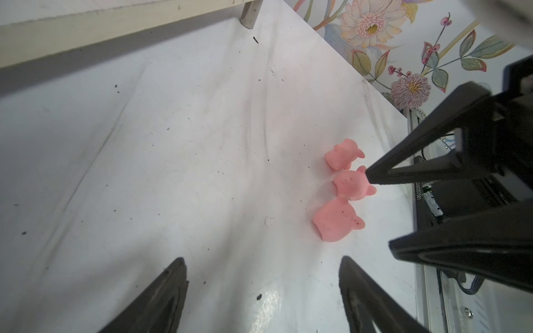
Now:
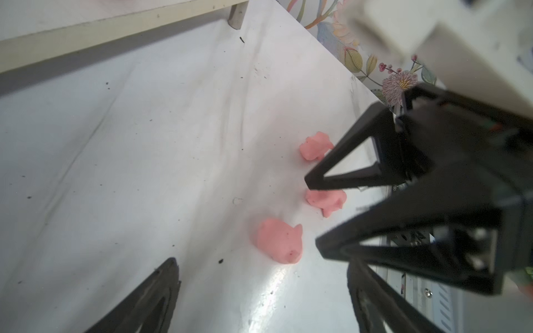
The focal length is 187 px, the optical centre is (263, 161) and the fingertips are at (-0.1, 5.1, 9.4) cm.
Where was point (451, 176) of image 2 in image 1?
out of view
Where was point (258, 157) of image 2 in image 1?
[285, 168]
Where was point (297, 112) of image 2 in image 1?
[318, 117]
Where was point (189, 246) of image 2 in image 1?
[223, 282]
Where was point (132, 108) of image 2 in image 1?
[146, 115]
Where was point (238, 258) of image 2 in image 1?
[276, 291]
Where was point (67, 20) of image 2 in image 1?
[78, 7]
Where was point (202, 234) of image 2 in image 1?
[236, 265]
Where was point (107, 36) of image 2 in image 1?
[122, 29]
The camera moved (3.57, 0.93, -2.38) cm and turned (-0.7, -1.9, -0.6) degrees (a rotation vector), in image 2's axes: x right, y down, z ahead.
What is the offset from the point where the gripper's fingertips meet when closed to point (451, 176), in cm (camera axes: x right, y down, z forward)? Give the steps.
Match in image 1: out of view, so can't triangulate
Depth by eye ≈ 7.6 cm
Right of the camera = (x − centre x) × depth ÷ focal length = (451 − 263) × 7.6 ÷ 187 = 7.6 cm
Down from the camera = (y − centre y) × depth ÷ focal length = (176 − 161) × 7.6 ÷ 187 = 0.6 cm
From the fingertips = (right, down, depth) − fingertips = (7.6, 0.6, 7.6) − (-0.1, 5.1, 9.4) = (7.7, -4.5, -1.8) cm
Would closing now pinch that exact spot? no
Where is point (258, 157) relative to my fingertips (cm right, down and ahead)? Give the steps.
Match in image 1: (285, 168)
Lens distortion: small
With the camera's turn undone = (285, 168) rotated by (0.7, 1.9, 0.6) degrees = (291, 166)
Disparity in x = 291 − 258 = 33 px
Pixels from centre = 291 − 263 = 28 px
Depth = (focal length × move right − pixels from centre × move ahead) ÷ disparity = (187 × 3.57 − 28 × (-2.38)) ÷ 33 = (667.59 − (-66.64)) ÷ 33 = 734.23 ÷ 33 = 22.2 cm
Right of the camera = (x − centre x) × depth ÷ focal length = (258 − 263) × 22.2 ÷ 187 = -0.6 cm
Down from the camera = (y − centre y) × depth ÷ focal length = (157 − 161) × 22.2 ÷ 187 = -0.5 cm
From the fingertips = (right, down, depth) − fingertips = (-0.6, -0.5, 22.2) − (-0.1, 5.1, 9.4) = (-0.5, -5.6, 12.8) cm
Would closing now pinch that exact spot? no
